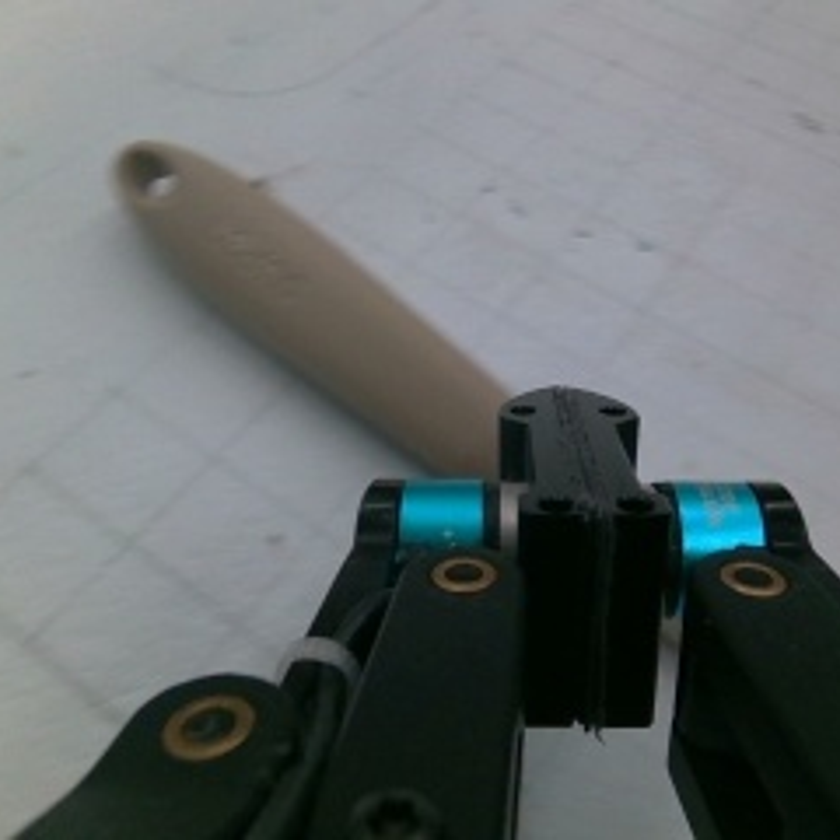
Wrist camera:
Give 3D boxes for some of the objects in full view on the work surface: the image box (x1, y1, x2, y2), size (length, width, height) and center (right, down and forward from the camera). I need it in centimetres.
beige plastic handle utensil: [116, 140, 508, 476], [11.0, 2.2, 2.1], [-2.5, -2.5, 14.7] cm

